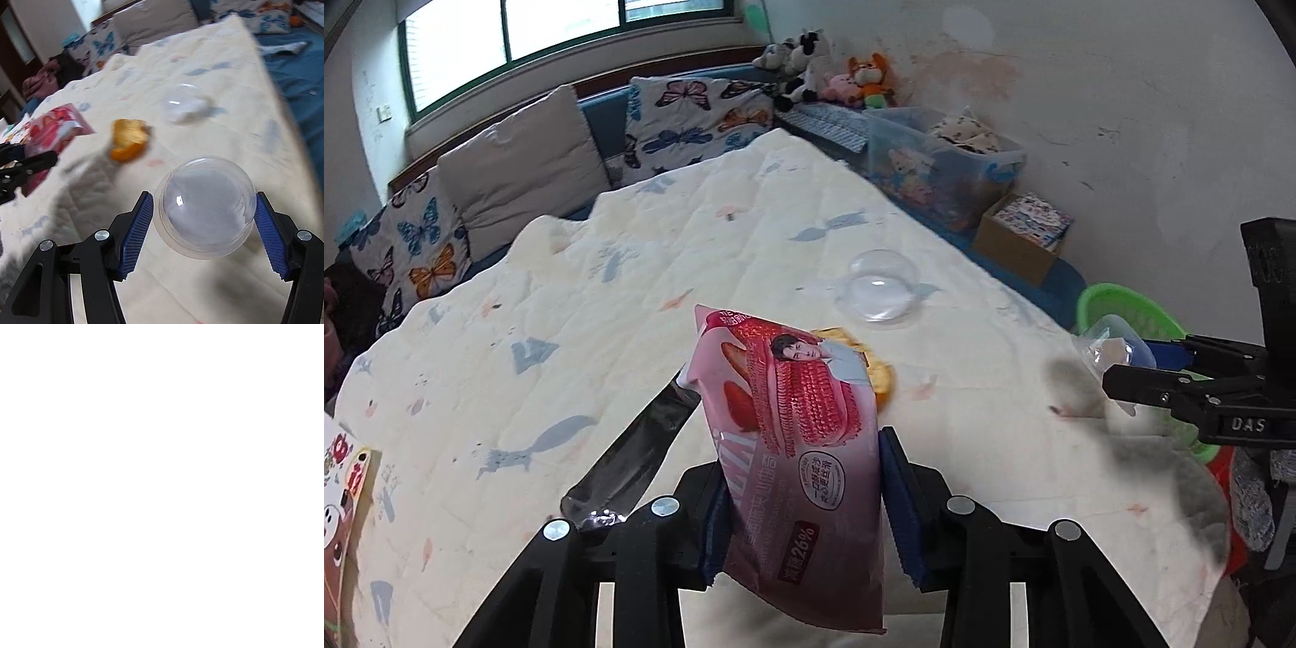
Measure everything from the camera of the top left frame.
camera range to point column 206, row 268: 15 cm.
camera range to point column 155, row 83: 35 cm.
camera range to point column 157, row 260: 17 cm.
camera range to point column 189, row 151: 22 cm.
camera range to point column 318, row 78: 56 cm.
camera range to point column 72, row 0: 131 cm.
